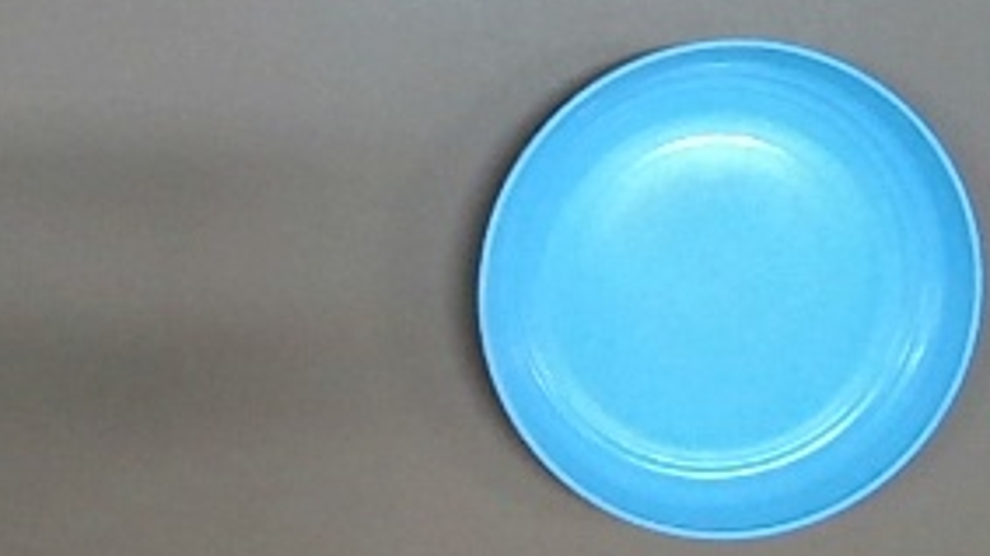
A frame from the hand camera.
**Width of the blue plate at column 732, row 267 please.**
Somewhere near 19.6cm.

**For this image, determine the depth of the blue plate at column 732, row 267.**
That's 54.2cm.

